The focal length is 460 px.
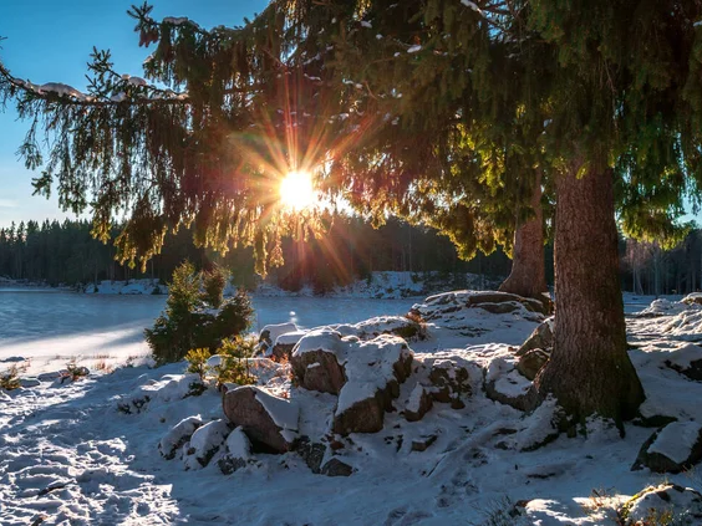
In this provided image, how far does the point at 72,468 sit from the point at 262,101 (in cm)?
511

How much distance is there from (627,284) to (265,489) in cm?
8190

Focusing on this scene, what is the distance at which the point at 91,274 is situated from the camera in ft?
248

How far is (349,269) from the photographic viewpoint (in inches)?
2542

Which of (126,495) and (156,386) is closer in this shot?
(126,495)

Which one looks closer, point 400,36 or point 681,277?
point 400,36

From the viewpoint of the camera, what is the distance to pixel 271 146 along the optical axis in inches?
247

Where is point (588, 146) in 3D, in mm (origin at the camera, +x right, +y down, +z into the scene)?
(2034, -1005, 4003)

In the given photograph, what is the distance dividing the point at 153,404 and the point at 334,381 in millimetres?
3290

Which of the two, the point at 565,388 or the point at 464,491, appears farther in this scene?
the point at 565,388

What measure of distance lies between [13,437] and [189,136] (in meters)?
4.86

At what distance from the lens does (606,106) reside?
411 centimetres

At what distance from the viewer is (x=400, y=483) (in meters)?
4.51

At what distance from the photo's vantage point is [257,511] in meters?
4.20

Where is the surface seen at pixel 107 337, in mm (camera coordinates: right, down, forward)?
(-11342, 3477, 21286)

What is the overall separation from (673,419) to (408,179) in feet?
15.2

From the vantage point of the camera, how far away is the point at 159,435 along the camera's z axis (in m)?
6.43

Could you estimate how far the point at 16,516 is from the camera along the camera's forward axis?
4.10 meters

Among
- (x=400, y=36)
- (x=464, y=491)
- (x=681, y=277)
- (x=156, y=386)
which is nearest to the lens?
(x=464, y=491)

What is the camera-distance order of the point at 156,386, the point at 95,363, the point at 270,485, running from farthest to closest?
the point at 95,363
the point at 156,386
the point at 270,485

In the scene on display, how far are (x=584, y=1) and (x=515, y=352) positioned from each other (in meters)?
5.12

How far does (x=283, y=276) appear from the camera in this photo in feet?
205

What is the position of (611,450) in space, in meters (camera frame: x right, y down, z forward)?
(2.35, 1.70, 4.21)
